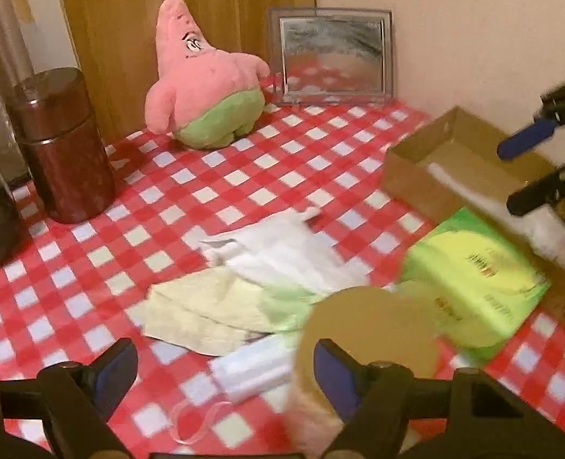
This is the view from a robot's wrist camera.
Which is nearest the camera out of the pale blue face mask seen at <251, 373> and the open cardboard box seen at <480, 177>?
The pale blue face mask

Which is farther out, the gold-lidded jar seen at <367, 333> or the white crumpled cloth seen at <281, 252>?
The white crumpled cloth

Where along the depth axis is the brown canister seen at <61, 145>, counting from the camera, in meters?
0.413 m

